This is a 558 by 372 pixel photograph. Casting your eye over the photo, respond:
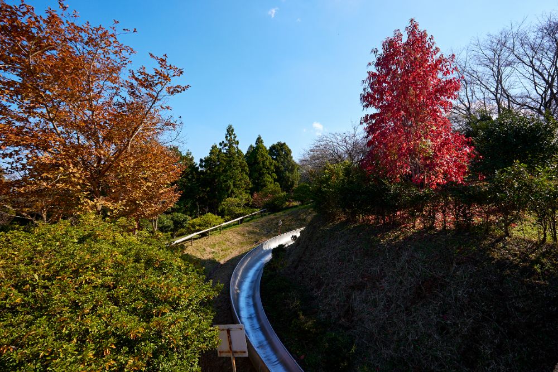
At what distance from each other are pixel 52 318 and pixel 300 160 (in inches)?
1050

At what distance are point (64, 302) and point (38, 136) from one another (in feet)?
18.6

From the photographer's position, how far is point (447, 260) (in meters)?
6.41

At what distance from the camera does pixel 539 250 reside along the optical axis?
18.5ft

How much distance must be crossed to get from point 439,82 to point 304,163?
806 inches

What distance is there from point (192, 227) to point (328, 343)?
58.3 feet

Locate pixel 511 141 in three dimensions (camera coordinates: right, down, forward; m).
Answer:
(7.44, -1.43, 8.19)

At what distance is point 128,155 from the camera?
8.45 m

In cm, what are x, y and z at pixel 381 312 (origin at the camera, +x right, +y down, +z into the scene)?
(262, 323, 655)

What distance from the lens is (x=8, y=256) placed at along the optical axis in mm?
3885

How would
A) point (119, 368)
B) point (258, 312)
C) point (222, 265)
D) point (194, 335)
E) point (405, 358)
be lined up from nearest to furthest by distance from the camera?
point (119, 368)
point (194, 335)
point (405, 358)
point (258, 312)
point (222, 265)

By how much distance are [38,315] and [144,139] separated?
24.8 feet

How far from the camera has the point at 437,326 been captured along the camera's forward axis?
5.57m

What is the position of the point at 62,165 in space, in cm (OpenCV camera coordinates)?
(-603, -56, 711)

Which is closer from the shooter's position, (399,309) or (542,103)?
(399,309)

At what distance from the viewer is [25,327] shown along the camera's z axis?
125 inches

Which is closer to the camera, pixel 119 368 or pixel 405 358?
pixel 119 368

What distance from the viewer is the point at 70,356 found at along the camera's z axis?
307 centimetres

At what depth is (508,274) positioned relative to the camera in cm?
544

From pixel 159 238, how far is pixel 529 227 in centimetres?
995

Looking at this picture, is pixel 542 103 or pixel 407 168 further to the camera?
pixel 542 103

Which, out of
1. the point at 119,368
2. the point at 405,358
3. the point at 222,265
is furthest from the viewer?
the point at 222,265

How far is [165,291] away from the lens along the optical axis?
4426 mm
